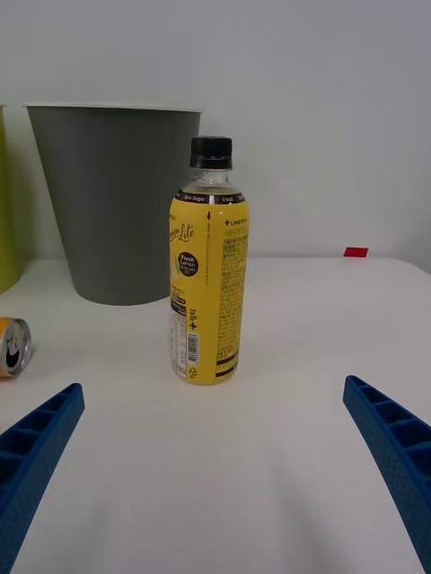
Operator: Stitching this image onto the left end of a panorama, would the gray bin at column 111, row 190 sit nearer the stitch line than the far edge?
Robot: no
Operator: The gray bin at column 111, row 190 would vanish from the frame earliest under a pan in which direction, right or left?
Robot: right
